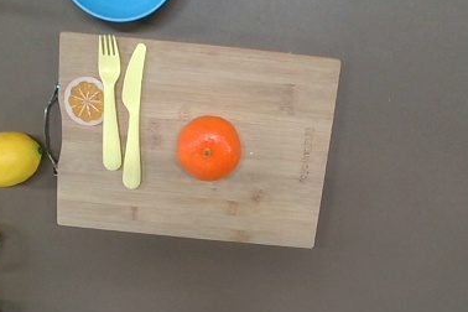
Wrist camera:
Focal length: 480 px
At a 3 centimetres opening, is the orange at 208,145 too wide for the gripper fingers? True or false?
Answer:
true
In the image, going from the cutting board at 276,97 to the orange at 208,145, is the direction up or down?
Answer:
down
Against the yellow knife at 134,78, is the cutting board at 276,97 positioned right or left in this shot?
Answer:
right
